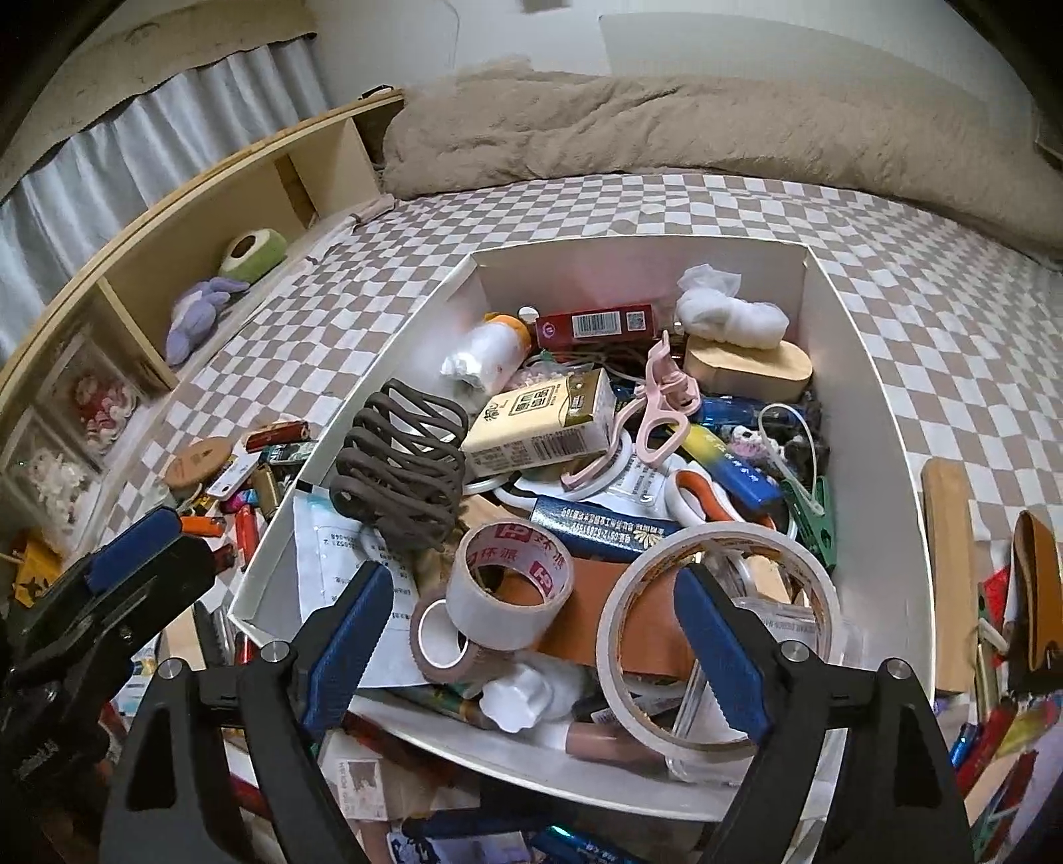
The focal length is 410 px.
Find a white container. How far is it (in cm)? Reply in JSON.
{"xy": [817, 316], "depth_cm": 20.8}
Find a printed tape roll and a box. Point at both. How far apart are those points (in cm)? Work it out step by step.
Printed tape roll: pixel (515, 544), depth ≈ 16.4 cm
Box: pixel (551, 421), depth ≈ 19.1 cm
Offset across the image ≈ 5.4 cm
Depth offset = 19.1 − 16.4 = 2.7 cm
Distance = √(offset across the image² + depth offset²) = √(5.4² + 2.7²) = 6.0 cm
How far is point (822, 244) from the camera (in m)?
0.401
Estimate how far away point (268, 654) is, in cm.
7.0
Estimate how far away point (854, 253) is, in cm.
37.7
